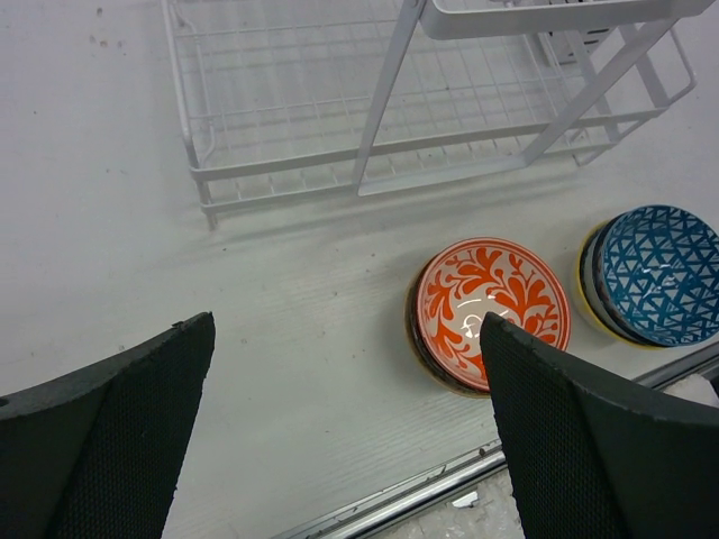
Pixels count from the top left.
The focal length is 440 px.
Roughly how far is the spot at <452, 430> from the spot at <296, 136> in the actual scene (centimetres)?
30.3 centimeters
Judging from the image, how far is the spot at <202, 434> from the spot at <219, 419> (centimetres)?
1.6 centimeters
distance camera the spot at <219, 419>
Answer in centimetres.
33.9 centimeters
